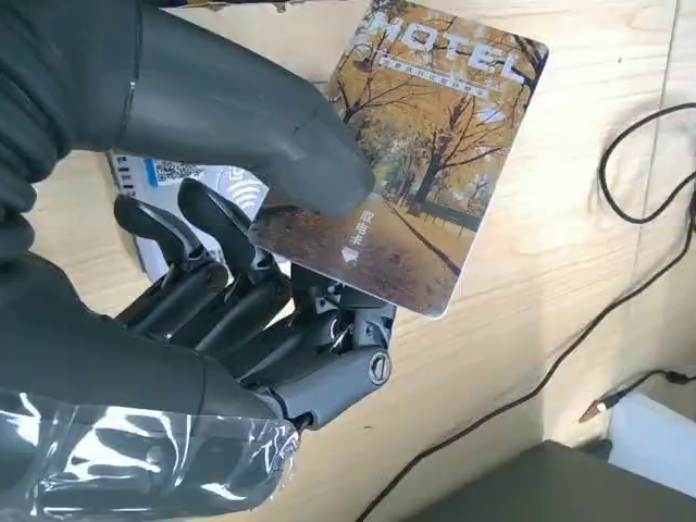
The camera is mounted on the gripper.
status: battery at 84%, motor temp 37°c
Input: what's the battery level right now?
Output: the battery is at 84%.
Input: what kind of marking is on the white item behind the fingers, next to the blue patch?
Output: a black and white qr code
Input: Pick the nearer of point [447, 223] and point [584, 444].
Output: Point [447, 223].
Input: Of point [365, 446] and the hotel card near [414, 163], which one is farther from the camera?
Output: Point [365, 446].
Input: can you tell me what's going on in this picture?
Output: a black robotic hand is holding a printed card over a light wooden surface, with some cables off to the side.
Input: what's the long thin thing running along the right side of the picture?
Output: it's a black cable.
